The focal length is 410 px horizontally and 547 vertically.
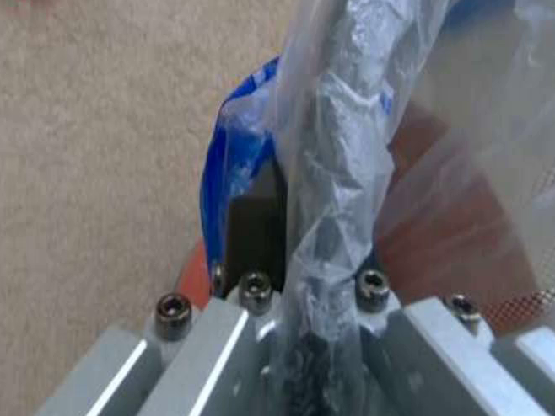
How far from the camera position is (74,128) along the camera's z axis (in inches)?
13.65

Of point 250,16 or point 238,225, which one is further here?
point 250,16

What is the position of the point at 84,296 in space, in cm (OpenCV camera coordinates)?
(-15.1, 5.2, 31.9)

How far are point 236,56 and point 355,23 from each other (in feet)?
1.111

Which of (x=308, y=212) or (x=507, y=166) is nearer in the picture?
(x=308, y=212)

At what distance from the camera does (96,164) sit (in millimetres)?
346

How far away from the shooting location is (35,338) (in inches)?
11.82

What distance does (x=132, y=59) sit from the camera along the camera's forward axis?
1.250ft

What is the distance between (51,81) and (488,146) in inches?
13.42

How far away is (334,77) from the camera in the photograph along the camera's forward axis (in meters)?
0.097

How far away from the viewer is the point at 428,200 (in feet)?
0.634

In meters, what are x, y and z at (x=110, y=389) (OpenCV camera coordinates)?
(-0.029, 0.024, 0.072)

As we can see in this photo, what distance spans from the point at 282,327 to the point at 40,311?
28.1cm

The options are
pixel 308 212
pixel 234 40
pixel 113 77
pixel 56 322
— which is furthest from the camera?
pixel 234 40

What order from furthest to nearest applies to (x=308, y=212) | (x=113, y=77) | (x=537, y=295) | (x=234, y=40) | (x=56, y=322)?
(x=234, y=40)
(x=113, y=77)
(x=56, y=322)
(x=537, y=295)
(x=308, y=212)

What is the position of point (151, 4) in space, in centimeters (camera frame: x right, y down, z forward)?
(-12.6, -15.3, 40.2)

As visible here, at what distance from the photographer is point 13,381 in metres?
0.289

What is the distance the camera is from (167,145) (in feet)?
1.222

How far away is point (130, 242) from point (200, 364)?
288mm

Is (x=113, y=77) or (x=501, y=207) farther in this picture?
(x=113, y=77)

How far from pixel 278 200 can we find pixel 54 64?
1.074ft

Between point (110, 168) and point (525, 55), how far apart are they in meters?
0.306

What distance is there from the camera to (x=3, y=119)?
0.328 meters
